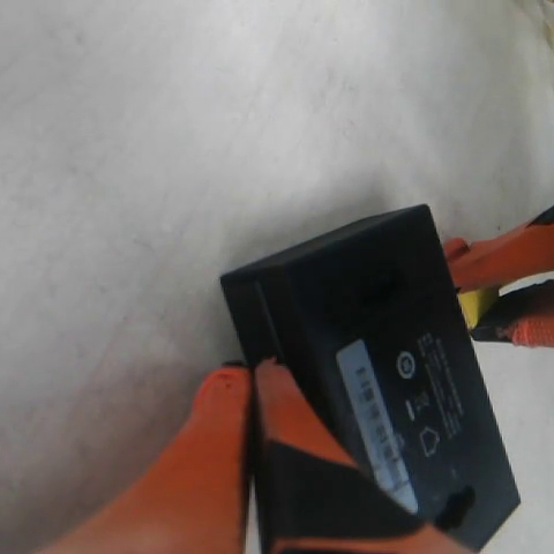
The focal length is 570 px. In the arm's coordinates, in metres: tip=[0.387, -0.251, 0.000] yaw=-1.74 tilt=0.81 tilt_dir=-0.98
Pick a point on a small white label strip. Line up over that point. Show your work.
Small white label strip: pixel (353, 358)
Where the gripper would land: (218, 397)
Offset right in the picture ≈ 0.016 m
Offset up in the picture ≈ 0.009 m
Picture right, in the arm's axes = (cos(yaw), sin(yaw)) = (cos(-1.74), sin(-1.74)) = (-0.168, -0.986)
Picture up, in the arm's axes = (-sin(yaw), cos(yaw)) = (0.986, -0.168)
Move = offset right × picture right + offset up × picture up = 0.016 × (-0.168, -0.986) + 0.009 × (0.986, -0.168) = (0.006, -0.017) m
New position = tip + move = (0.387, -0.251) + (0.006, -0.017) = (0.393, -0.268) m
Distance to move = √(0.006² + (-0.017)²) = 0.018 m
Lined up before moving (within 0.02 m)? 0.018 < 0.02, so yes
